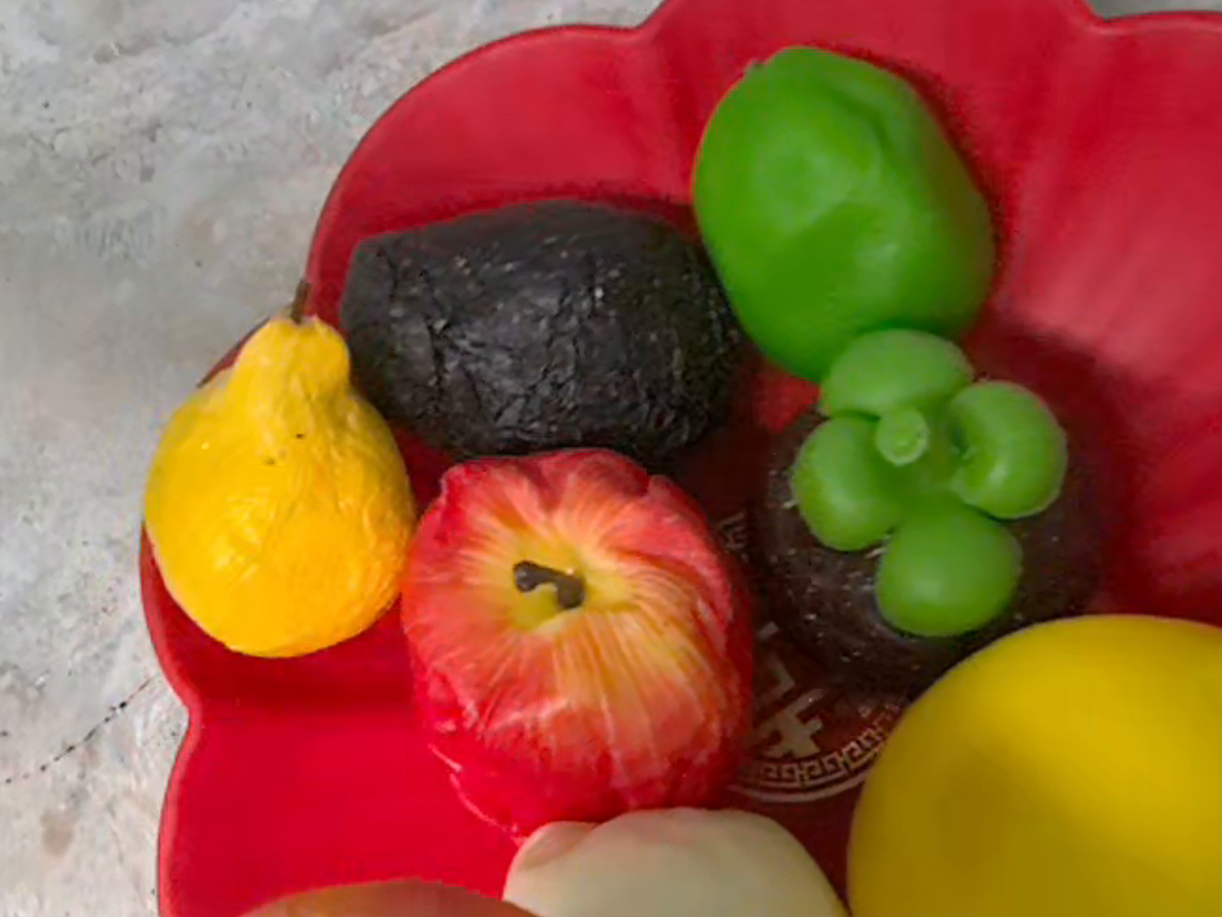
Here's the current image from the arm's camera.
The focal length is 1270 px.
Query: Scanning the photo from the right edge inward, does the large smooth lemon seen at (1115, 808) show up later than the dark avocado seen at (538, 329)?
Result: No
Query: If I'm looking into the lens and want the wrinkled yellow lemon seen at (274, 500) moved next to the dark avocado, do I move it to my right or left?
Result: Left
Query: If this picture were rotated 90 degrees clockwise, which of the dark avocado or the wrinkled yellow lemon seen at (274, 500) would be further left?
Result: The wrinkled yellow lemon
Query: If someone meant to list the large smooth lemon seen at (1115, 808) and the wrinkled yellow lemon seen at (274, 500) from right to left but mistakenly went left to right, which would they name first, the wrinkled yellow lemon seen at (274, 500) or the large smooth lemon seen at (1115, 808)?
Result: The wrinkled yellow lemon
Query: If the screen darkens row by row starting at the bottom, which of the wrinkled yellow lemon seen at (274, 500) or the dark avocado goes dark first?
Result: The wrinkled yellow lemon
